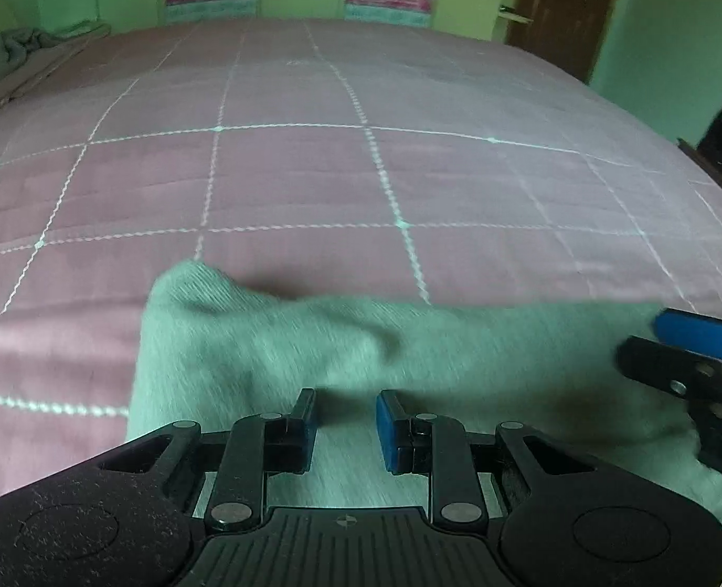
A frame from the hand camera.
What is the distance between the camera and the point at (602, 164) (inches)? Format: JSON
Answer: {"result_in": 14.4}
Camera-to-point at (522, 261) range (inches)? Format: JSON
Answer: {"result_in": 8.9}
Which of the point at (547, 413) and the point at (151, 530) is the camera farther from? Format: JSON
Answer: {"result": "point at (547, 413)"}
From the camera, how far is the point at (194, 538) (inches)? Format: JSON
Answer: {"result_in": 2.0}
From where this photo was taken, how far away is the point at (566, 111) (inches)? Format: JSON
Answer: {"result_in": 18.9}
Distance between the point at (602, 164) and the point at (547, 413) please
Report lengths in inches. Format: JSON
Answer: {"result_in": 13.9}
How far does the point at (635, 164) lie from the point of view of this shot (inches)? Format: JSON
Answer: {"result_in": 16.0}
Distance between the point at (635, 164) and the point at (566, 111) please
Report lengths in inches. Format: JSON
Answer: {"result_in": 5.3}
